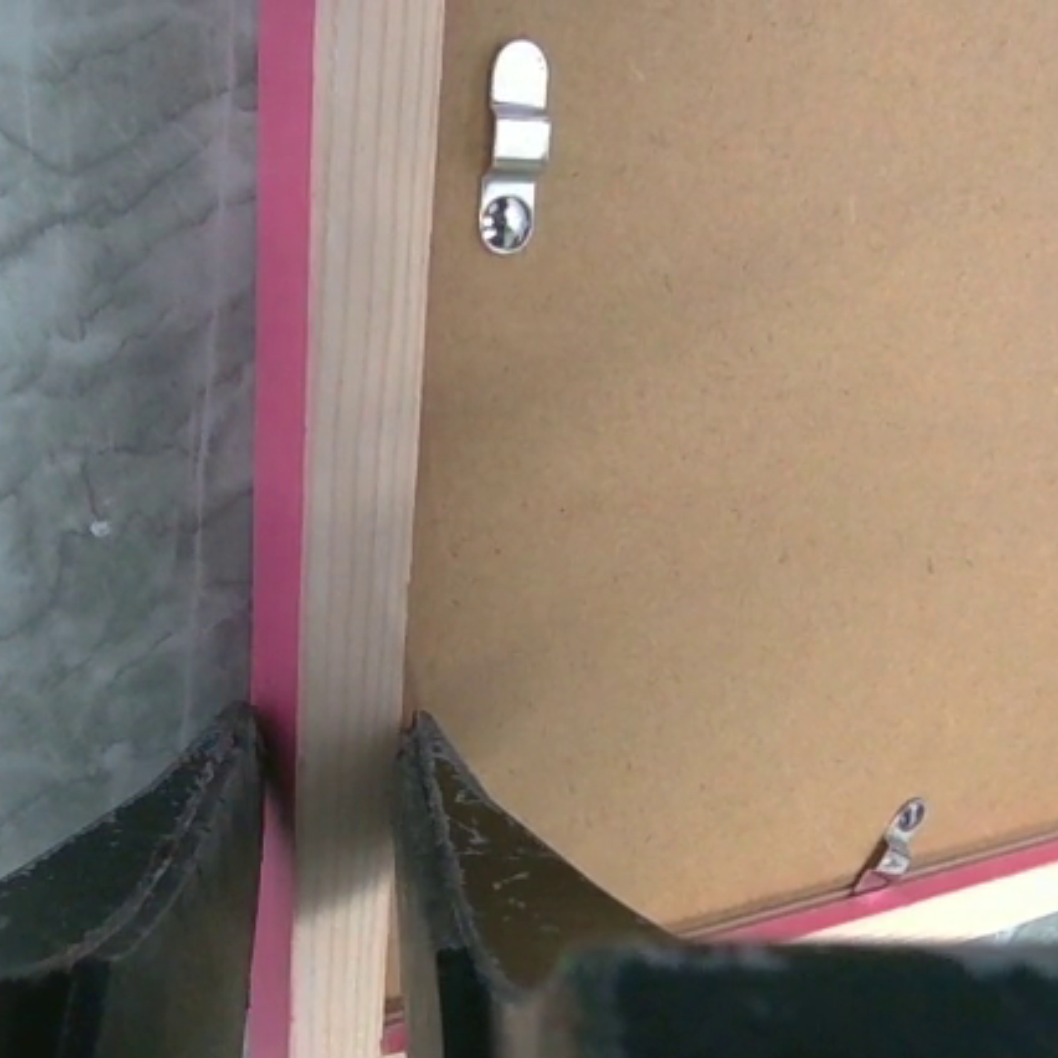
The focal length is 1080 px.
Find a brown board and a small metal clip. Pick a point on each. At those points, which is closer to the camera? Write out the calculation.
Brown board: at (925, 485), depth: about 17.6 cm
Small metal clip: at (887, 868), depth: about 20.5 cm
Comparison: 17.6 < 20.5
Closer to the camera: brown board
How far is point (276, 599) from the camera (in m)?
0.135
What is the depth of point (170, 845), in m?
0.094
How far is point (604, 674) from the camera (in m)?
0.164
